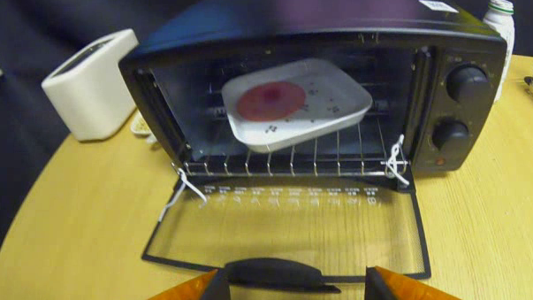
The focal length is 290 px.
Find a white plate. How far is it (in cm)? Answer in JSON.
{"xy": [338, 100], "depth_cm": 29.5}
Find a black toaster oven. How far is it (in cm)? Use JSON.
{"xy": [421, 54], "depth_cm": 18.7}
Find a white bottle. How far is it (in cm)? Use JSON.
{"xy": [499, 14], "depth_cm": 28.5}
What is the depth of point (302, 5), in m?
0.233
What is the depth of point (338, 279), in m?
0.233
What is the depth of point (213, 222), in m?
0.293
